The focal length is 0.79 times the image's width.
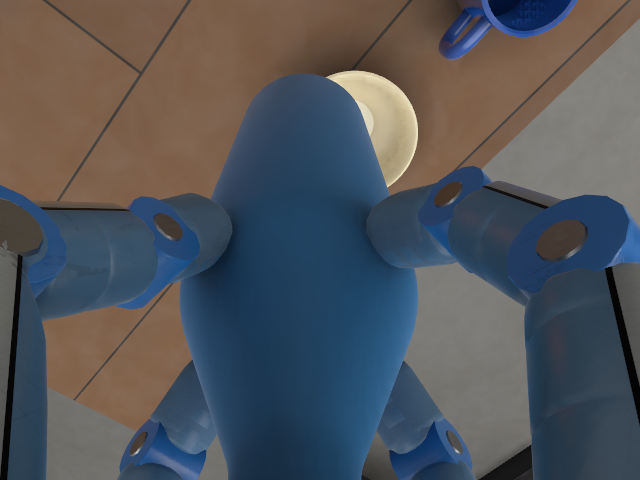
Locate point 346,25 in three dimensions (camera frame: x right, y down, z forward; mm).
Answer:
(22, -182, 430)

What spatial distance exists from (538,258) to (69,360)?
641mm

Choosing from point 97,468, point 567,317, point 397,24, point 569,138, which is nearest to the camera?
point 567,317

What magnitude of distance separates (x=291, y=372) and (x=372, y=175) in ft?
0.270

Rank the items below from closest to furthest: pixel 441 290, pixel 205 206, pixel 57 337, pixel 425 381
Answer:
pixel 205 206 < pixel 57 337 < pixel 441 290 < pixel 425 381

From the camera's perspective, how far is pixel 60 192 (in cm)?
49.9

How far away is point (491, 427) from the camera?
5.887 feet

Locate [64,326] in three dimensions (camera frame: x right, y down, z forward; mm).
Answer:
(-292, 99, 579)

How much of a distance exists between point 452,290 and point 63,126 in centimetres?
124.4

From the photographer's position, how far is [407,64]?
1.463ft

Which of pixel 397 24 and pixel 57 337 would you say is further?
pixel 57 337

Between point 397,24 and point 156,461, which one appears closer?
point 156,461

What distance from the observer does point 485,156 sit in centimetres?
48.8

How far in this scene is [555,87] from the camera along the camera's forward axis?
0.457 m

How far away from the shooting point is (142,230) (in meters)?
0.089

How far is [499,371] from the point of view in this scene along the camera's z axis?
5.469 ft

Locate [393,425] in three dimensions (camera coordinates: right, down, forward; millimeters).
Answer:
(20, 50, 137)

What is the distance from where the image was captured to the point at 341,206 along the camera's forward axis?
12.4 cm

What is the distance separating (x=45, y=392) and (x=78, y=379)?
25.07 inches

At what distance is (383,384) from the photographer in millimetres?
107

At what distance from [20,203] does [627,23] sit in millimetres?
505

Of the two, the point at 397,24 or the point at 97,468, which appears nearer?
the point at 397,24

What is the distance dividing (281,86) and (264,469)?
0.189m
